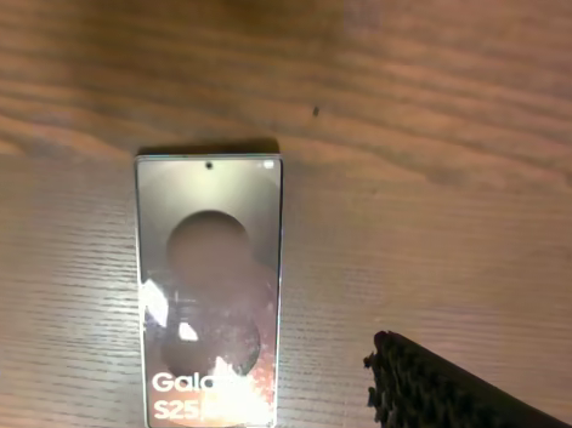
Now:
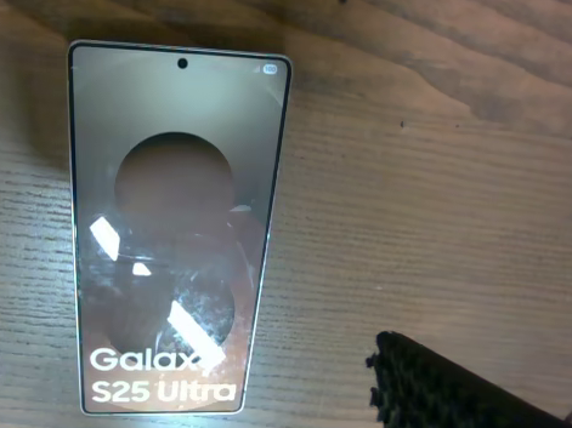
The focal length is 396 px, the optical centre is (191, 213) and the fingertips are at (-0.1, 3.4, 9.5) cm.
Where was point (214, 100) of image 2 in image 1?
[232, 187]
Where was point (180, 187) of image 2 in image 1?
[212, 248]
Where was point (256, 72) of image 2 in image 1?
[259, 166]
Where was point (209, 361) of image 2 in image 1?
[244, 383]
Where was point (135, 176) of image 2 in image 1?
[180, 242]
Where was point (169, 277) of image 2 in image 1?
[209, 315]
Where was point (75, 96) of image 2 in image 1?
[140, 192]
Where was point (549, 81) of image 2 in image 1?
[484, 154]
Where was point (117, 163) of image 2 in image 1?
[167, 234]
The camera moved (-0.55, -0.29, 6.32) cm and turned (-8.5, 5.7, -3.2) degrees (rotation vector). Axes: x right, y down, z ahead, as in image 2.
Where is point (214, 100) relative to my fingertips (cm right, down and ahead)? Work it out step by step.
Match in image 1: (232, 187)
Lens distortion: small
With the camera's turn undone = (232, 187) rotated by (8.5, -5.7, 3.2) degrees = (196, 129)
Parallax in y = 129 - 100 = 29 px
Pixels from centre = 129 - 213 = -84 px
Depth = (focal length · move down - pixels from centre · move ahead) / parallax = (396 · (-0.29) - (-84) · 6.32) / 29 = (-114.84 - (-530.88)) / 29 = 416.04 / 29 = 14.3 cm
Right of the camera = (x - centre x) · depth / focal length = (214 - 191) · 14.3 / 396 = 0.8 cm
Down from the camera = (y - centre y) · depth / focal length = (100 - 213) · 14.3 / 396 = -4.1 cm
From the fingertips = (right, down, depth) - fingertips = (0.8, -4.1, 14.3) - (-0.1, 3.4, 9.5) = (0.9, -7.5, 4.8) cm
If I closed now, would that point be between the fingertips? no
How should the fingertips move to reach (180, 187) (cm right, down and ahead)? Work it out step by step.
Match in image 1: (212, 248)
Lens distortion: small
With the camera's turn undone = (212, 248) rotated by (8.5, -5.7, 3.2) degrees = (172, 189)
Parallax in x = 172 - 180 = -8 px, too small to triangulate
Estimated depth ≈ 15.0 cm
Right of the camera = (x - centre x) · depth / focal length = (180 - 191) · 15.0 / 396 = -0.4 cm
Down from the camera = (y - centre y) · depth / focal length = (187 - 213) · 15.0 / 396 = -1.0 cm
From the fingertips = (right, down, depth) - fingertips = (-0.4, -1.0, 15.0) - (-0.1, 3.4, 9.5) = (-0.3, -4.4, 5.5) cm
If I closed now, would that point be between the fingertips? no
